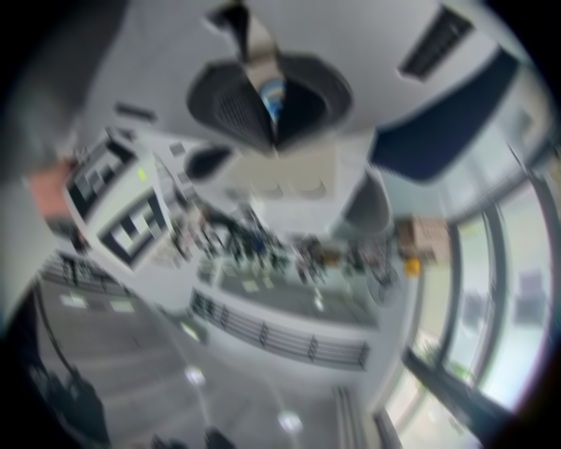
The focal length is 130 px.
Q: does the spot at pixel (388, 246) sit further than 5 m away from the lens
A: no
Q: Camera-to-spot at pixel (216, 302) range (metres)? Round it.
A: 3.9
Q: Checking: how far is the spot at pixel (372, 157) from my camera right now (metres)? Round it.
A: 0.2
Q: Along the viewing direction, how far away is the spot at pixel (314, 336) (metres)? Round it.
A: 2.8
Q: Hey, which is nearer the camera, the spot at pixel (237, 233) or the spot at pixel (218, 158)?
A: spot at pixel (218, 158)
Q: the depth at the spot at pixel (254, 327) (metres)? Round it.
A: 3.3
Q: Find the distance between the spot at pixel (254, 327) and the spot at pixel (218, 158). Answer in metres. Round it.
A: 4.6
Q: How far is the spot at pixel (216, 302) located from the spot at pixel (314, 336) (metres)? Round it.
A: 3.3
